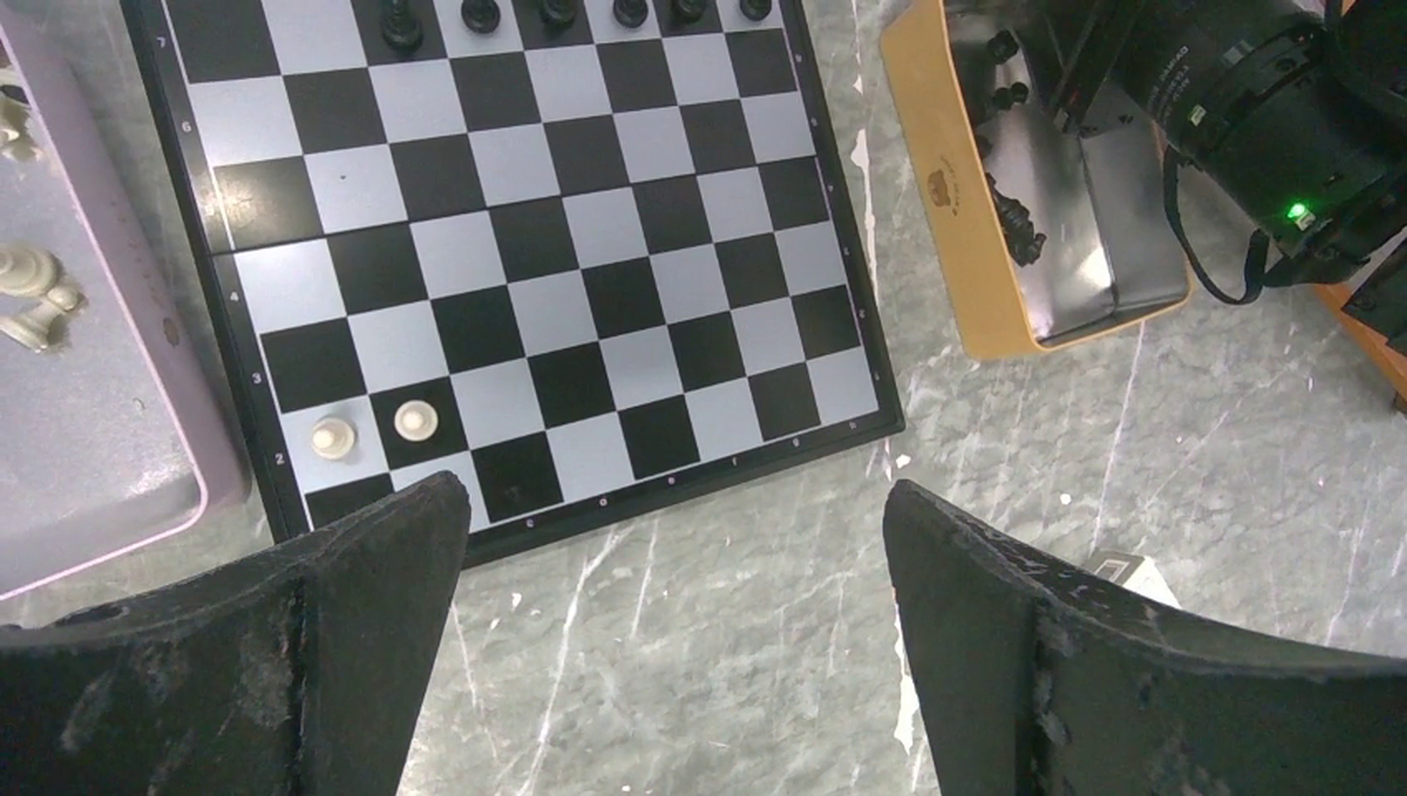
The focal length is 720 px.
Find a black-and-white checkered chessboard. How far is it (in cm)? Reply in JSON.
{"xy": [520, 219], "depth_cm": 30.3}
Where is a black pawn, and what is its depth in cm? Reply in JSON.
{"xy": [402, 32], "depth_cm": 28.9}
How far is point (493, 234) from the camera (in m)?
0.299
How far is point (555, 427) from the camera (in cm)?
30.4
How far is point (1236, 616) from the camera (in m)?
0.454
